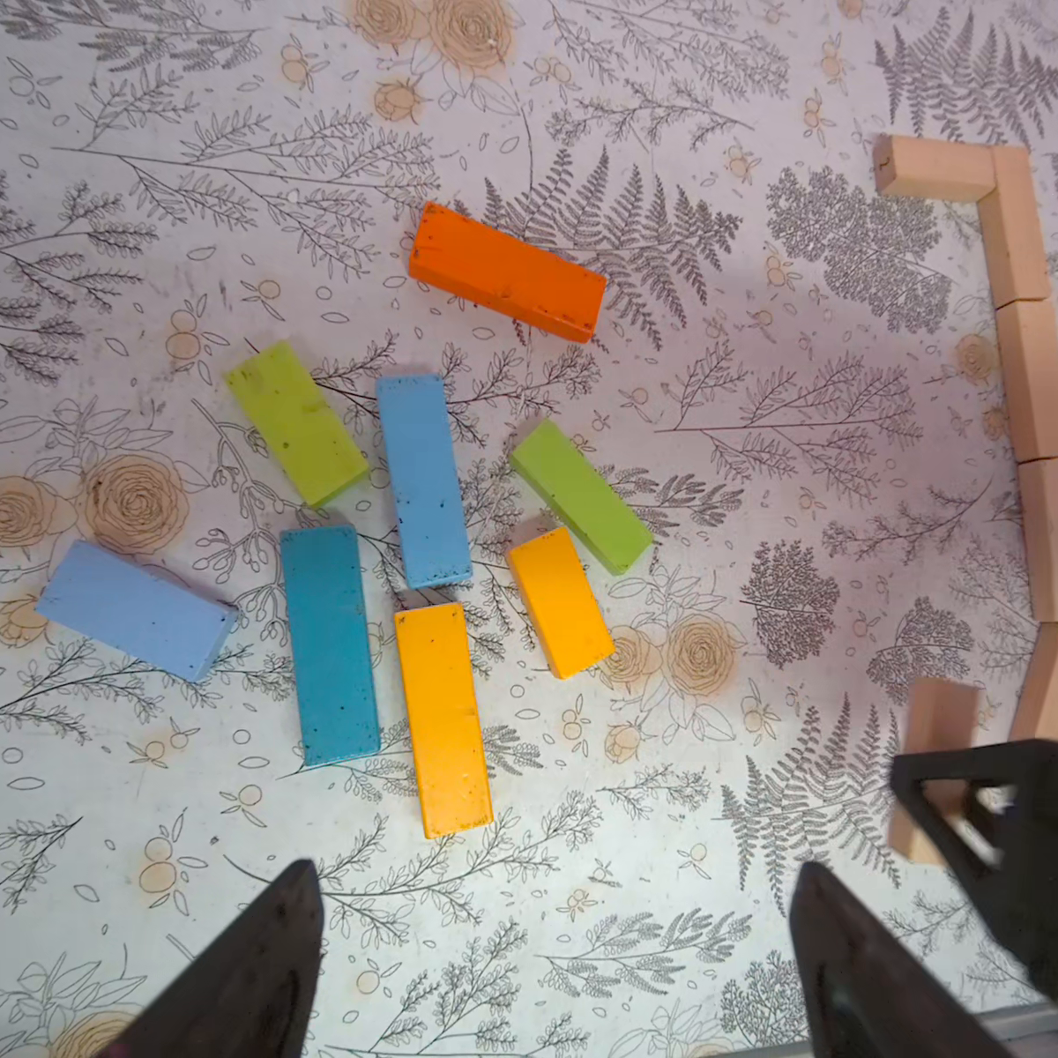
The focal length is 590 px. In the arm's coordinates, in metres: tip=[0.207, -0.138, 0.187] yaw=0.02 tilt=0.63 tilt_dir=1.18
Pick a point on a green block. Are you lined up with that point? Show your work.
Green block: at (551, 465)
Where the gripper would land if lowered straight down: (455, 718)
Gap right in the picture ≈ 0.042 m
Gap up in the picture ≈ 0.104 m
Picture right, in the arm's axes = (cos(yaw), sin(yaw)) = (cos(0.02), sin(0.02)) = (1.000, 0.020)
Picture up, in the arm's axes = (-sin(yaw), cos(yaw)) = (-0.020, 1.000)
Move = gap right · picture right + gap up · picture up = 0.042 · (1.000, 0.020) + 0.104 · (-0.020, 1.000) = (0.040, 0.105) m
Target = tip + move = (0.207, -0.138) + (0.040, 0.105) = (0.247, -0.033) m
Length of the move = √(0.040² + 0.105²) = 0.112 m
Lined up (within 0.02 m)? 0.112 ≥ 0.02, so no
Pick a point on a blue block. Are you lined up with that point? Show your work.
Blue block: at (110, 600)
Where the gripper would land if lowered straight down: (455, 718)
Gap right in the picture ≈ -0.129 m
Gap up in the picture ≈ 0.047 m
Picture right, in the arm's axes = (cos(yaw), sin(yaw)) = (cos(0.02), sin(0.02)) = (1.000, 0.020)
Picture up, in the arm's axes = (-sin(yaw), cos(yaw)) = (-0.020, 1.000)
Move = gap right · picture right + gap up · picture up = -0.129 · (1.000, 0.020) + 0.047 · (-0.020, 1.000) = (-0.130, 0.044) m
Target = tip + move = (0.207, -0.138) + (-0.130, 0.044) = (0.077, -0.094) m
Length of the move = √((-0.130)² + 0.044²) = 0.137 m
Lined up (within 0.02 m)? 0.137 ≥ 0.02, so no
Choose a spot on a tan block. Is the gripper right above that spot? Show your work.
Tan block: at (945, 170)
Where the gripper would land if lowered straight down: (455, 718)
Gap right in the picture ≈ 0.277 m
Gap up in the picture ≈ 0.280 m
Picture right, in the arm's axes = (cos(yaw), sin(yaw)) = (cos(0.02), sin(0.02)) = (1.000, 0.020)
Picture up, in the arm's axes = (-sin(yaw), cos(yaw)) = (-0.020, 1.000)
Move = gap right · picture right + gap up · picture up = 0.277 · (1.000, 0.020) + 0.280 · (-0.020, 1.000) = (0.271, 0.286) m
Target = tip + move = (0.207, -0.138) + (0.271, 0.286) = (0.478, 0.148) m
Length of the move = √(0.271² + 0.286²) = 0.394 m
Lined up (within 0.02 m)? 0.394 ≥ 0.02, so no
